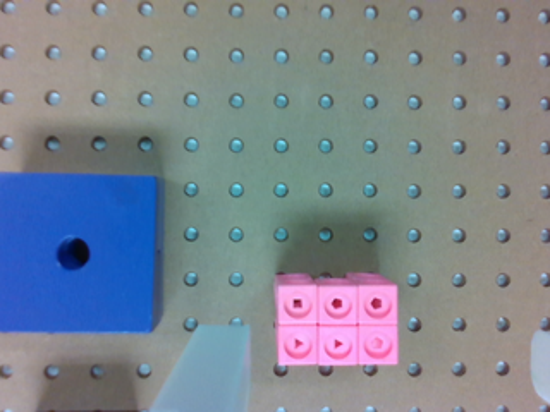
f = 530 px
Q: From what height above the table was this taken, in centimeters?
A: 30 centimeters.
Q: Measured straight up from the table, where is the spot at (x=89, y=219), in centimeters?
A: 3 centimeters.
